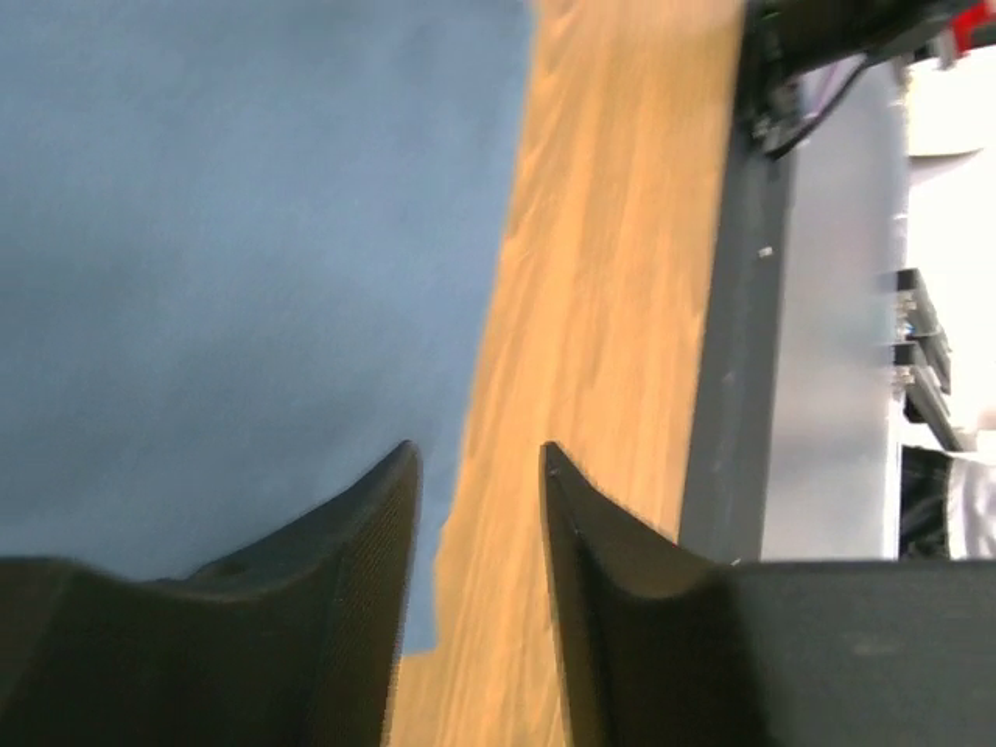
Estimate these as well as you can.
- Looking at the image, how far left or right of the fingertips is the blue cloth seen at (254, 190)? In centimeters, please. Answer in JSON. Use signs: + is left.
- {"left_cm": 7.0}
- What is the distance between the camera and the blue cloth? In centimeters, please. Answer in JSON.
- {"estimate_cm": 18.5}
